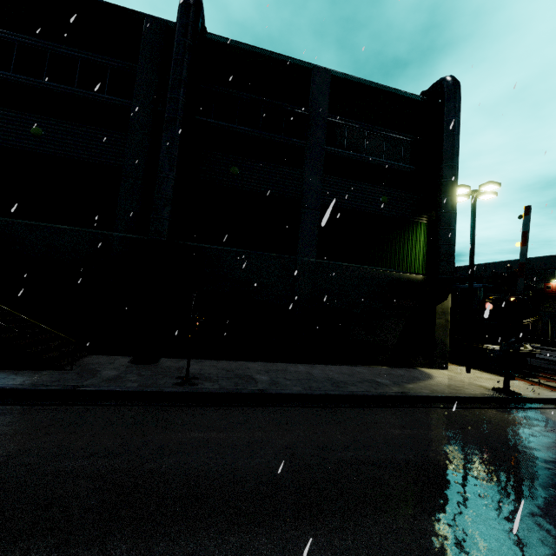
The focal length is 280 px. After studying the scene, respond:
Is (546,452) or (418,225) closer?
(546,452)

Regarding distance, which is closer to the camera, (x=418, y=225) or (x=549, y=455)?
(x=549, y=455)

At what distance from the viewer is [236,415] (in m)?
7.23

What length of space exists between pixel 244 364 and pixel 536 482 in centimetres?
911

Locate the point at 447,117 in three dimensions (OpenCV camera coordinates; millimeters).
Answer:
(8897, -8396, 14562)

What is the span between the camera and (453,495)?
4801mm

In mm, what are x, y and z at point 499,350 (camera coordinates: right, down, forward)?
(8985, 2948, 11297)

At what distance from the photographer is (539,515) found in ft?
14.7

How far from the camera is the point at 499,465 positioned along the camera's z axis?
596 cm

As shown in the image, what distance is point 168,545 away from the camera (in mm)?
3354

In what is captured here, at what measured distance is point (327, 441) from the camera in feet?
20.6

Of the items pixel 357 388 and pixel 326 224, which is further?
pixel 326 224

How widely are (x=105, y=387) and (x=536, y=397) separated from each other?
49.8 feet

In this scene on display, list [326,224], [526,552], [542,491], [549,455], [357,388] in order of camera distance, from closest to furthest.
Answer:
[526,552]
[542,491]
[549,455]
[357,388]
[326,224]

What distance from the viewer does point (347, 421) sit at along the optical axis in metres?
7.51

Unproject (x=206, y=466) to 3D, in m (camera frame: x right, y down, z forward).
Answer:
(-1.28, 3.37, 4.98)

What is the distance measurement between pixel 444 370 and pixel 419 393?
615cm

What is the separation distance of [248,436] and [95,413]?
12.3 ft

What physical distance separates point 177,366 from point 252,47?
1504 cm

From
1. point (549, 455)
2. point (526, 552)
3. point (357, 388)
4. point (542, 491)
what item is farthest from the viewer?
point (357, 388)

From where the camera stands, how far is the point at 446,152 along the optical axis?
567 inches

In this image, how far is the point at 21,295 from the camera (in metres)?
10.9

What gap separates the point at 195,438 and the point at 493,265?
6846 cm
